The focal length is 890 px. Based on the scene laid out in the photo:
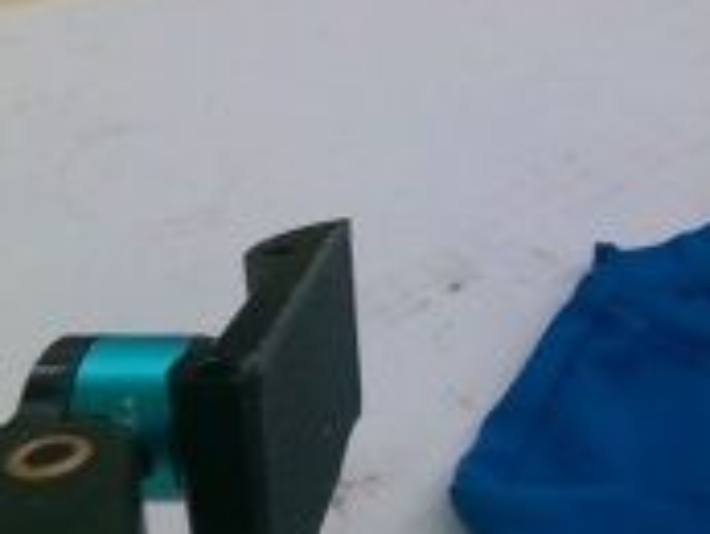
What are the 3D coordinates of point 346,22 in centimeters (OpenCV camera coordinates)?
(-0.2, -10.0, 37.1)

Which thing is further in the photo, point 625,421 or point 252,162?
point 252,162

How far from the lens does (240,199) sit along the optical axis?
0.281 m

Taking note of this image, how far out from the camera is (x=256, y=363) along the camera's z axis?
0.260 feet

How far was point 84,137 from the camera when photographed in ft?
0.985

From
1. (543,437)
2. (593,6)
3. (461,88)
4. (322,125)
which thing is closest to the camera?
(543,437)

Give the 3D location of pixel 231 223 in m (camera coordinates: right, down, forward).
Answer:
(-0.035, -0.013, 0.272)

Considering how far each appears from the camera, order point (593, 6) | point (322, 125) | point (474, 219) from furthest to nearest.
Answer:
1. point (593, 6)
2. point (322, 125)
3. point (474, 219)

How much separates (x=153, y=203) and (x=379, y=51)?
124 millimetres

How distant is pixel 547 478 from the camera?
8.03 inches

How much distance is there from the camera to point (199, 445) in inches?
3.11

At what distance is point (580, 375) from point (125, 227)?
0.445 ft

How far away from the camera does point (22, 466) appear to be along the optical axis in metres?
0.072

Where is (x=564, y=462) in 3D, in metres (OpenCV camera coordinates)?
(0.050, 0.047, 0.207)

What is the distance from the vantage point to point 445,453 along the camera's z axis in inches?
8.38

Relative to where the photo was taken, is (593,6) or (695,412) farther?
(593,6)

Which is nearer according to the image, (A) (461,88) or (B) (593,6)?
(A) (461,88)

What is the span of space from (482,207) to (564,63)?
0.358 ft

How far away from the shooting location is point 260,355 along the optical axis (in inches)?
3.15

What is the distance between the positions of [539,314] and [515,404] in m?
0.039

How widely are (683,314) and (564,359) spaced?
0.131 ft

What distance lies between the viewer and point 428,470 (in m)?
0.210

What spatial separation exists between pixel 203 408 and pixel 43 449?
0.012 m
